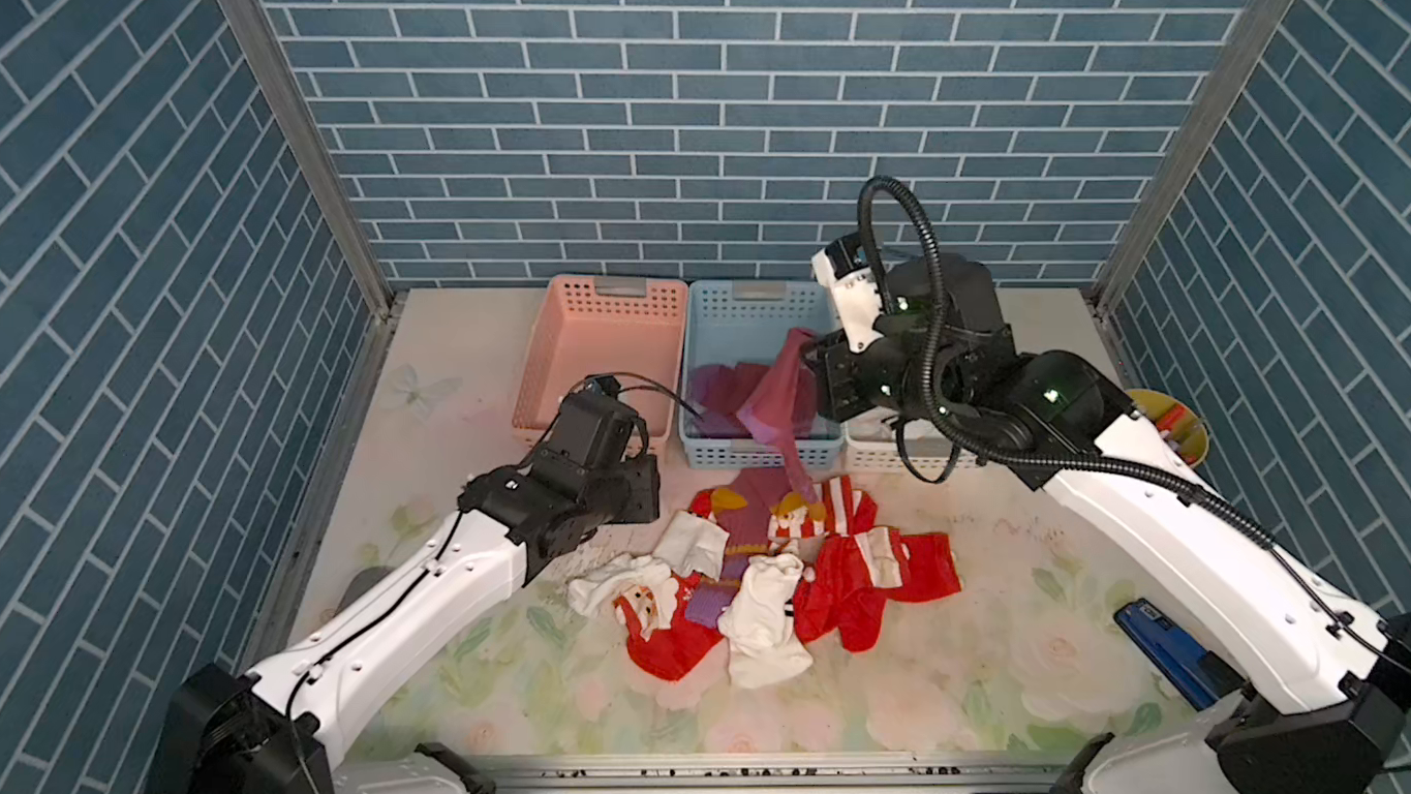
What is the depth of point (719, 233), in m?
1.168
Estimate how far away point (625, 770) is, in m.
0.826
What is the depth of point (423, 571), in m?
0.508
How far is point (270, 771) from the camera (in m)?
0.394
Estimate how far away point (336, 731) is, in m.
0.430
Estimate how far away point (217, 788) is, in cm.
43.4
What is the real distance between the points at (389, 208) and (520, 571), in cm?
77.4
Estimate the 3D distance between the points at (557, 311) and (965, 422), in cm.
79.5
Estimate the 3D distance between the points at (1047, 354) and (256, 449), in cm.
90.8
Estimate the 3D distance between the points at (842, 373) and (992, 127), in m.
0.595
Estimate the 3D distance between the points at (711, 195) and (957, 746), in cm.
77.1
